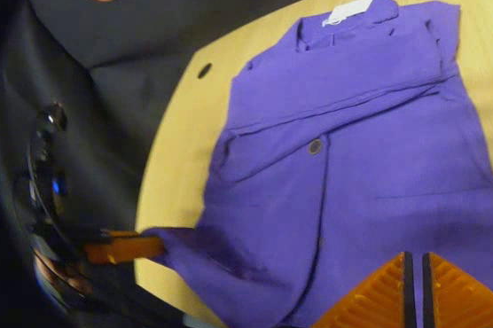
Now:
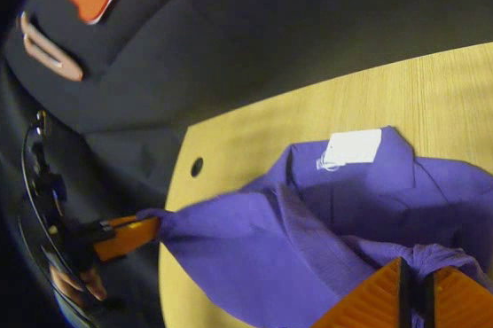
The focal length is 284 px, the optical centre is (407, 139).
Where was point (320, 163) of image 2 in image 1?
[325, 23]
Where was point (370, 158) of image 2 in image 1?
[364, 9]
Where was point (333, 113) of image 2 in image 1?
[337, 4]
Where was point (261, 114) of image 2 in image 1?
[273, 20]
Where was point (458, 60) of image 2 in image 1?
out of view
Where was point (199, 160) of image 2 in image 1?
[209, 65]
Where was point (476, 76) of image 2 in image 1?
out of view
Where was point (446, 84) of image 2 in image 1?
out of view
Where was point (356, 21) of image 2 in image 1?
out of view
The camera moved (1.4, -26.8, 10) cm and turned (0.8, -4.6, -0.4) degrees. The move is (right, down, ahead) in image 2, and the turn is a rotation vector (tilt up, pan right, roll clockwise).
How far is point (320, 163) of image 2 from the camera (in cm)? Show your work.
Same point in image 1: (325, 23)
Lens distortion: too large to triangulate
Depth by eye: about 38.1 cm
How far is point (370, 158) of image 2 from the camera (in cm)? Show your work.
Same point in image 1: (364, 9)
Lens distortion: too large to triangulate
Depth by eye: about 35.3 cm
